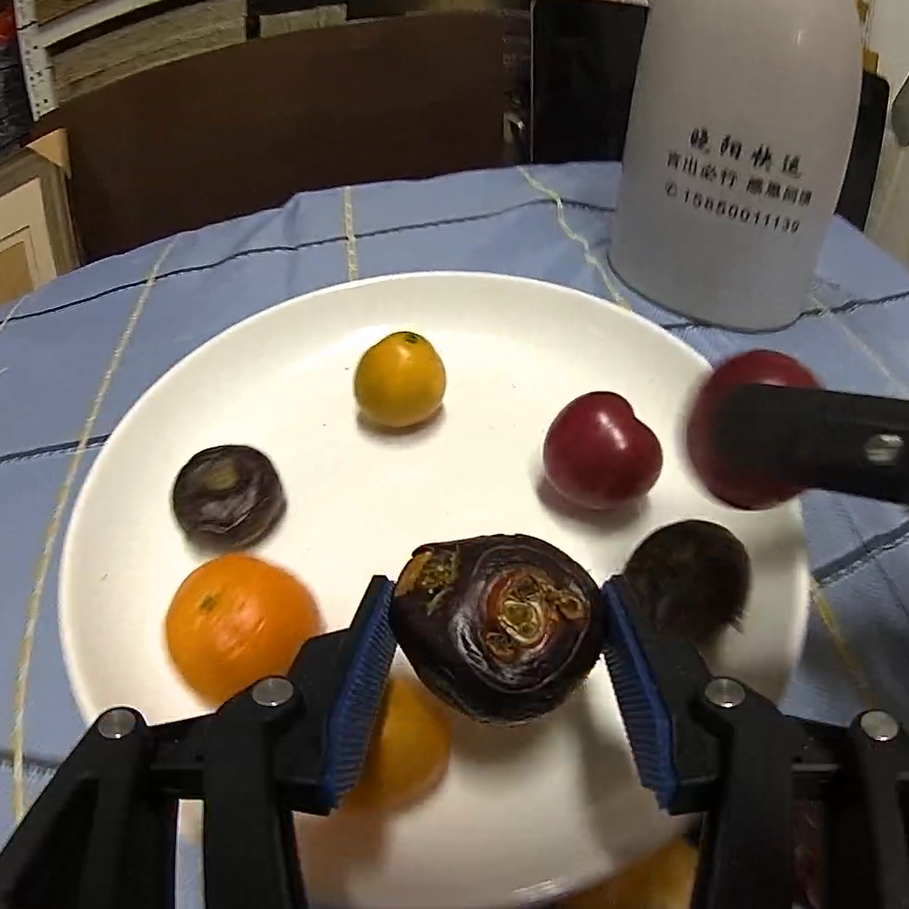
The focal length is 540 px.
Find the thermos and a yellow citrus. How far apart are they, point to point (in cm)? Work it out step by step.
Thermos: pixel (750, 101), depth ≈ 20.1 cm
Yellow citrus: pixel (400, 378), depth ≈ 19.8 cm
Offset across the image ≈ 21.7 cm
Depth offset = 20.1 - 19.8 = 0.3 cm
Distance = sqrt(offset across the image^2 + depth offset^2) = sqrt(21.7^2 + 0.3^2) = 21.7 cm
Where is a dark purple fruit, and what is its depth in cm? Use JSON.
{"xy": [501, 639], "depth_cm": 9.7}
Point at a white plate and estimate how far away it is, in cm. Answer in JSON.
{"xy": [488, 302], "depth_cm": 25.2}
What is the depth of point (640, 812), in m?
0.107
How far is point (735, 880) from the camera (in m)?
0.041
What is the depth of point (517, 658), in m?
0.096
